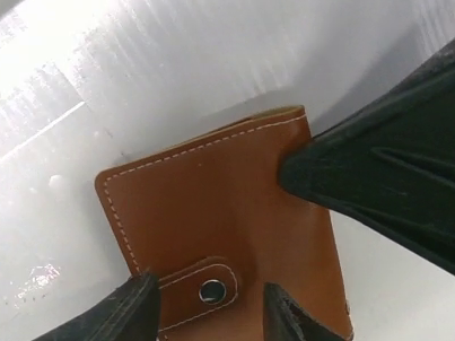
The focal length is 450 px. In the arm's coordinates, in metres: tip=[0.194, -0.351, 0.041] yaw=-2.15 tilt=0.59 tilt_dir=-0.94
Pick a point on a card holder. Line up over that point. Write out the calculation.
Card holder: at (224, 258)
Where the gripper would land: (200, 270)
Gap right in the picture ≈ 0.009 m
Gap up in the picture ≈ 0.004 m
Picture right, in the arm's axes = (cos(yaw), sin(yaw)) = (cos(-2.15), sin(-2.15)) = (-0.547, -0.837)
Picture up, in the arm's axes = (-sin(yaw), cos(yaw)) = (0.837, -0.547)
Move = gap right · picture right + gap up · picture up = 0.009 · (-0.547, -0.837) + 0.004 · (0.837, -0.547) = (-0.002, -0.010) m
Target = tip + move = (0.194, -0.351) + (-0.002, -0.010) = (0.192, -0.361) m
Length of the move = √((-0.002)² + (-0.010)²) = 0.010 m
Lined up before the move (within 0.02 m)? 0.010 < 0.02, so yes
